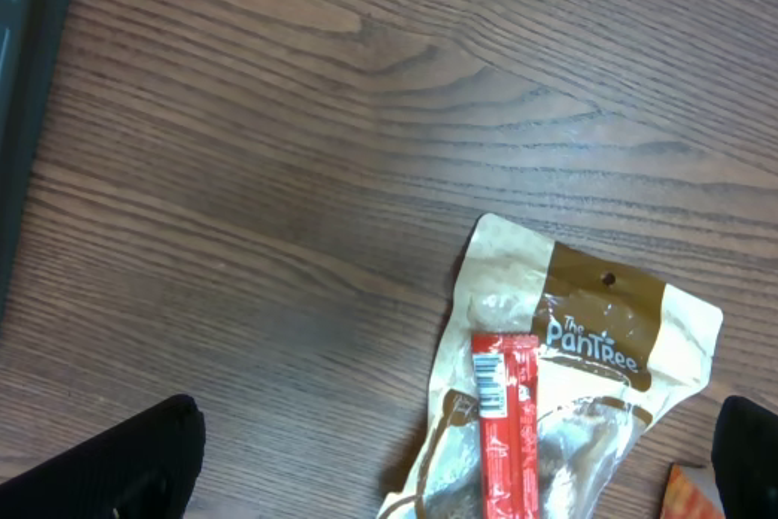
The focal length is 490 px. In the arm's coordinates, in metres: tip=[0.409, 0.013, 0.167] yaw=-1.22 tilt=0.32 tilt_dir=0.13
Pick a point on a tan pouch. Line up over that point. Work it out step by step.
Tan pouch: pixel (614, 325)
Where the gripper would land: (426, 270)
Gap right in the picture ≈ 0.099 m
Gap up in the picture ≈ -0.027 m
Picture right, in the arm's axes = (cos(yaw), sin(yaw)) = (cos(-1.22), sin(-1.22)) = (0.344, -0.939)
Picture up, in the arm's axes = (-sin(yaw), cos(yaw)) = (0.939, 0.344)
Move = gap right × picture right + gap up × picture up = 0.099 × (0.344, -0.939) + (-0.027) × (0.939, 0.344) = (0.009, -0.102) m
Target = tip + move = (0.409, 0.013) + (0.009, -0.102) = (0.418, -0.089) m
Distance to move = √(0.009² + (-0.102)²) = 0.102 m
Lined up to begin with (within 0.02 m)? 0.102 ≥ 0.02, so no
